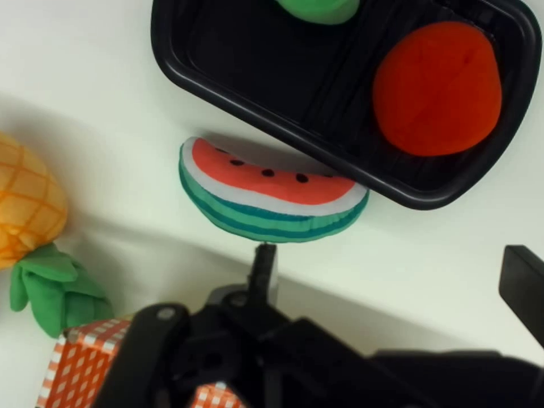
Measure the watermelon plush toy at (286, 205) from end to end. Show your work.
Physical span ≈ 11.7 cm
Edge pixels: (180, 176), (352, 223)
Apparent span = √((352 − 180)² + (223 − 176)²) = 178 px
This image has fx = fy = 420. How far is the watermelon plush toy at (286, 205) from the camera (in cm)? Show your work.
Depth = focal length × physical span / apparent span = 420 × 11.7 / 178 = 27.6 cm
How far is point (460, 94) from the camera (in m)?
0.234
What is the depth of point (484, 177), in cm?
31.1
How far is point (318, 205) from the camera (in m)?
0.261
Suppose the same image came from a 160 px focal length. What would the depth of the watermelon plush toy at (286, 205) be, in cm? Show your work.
Depth = focal length × physical span / apparent span = 160 × 11.7 / 178 = 10.5 cm
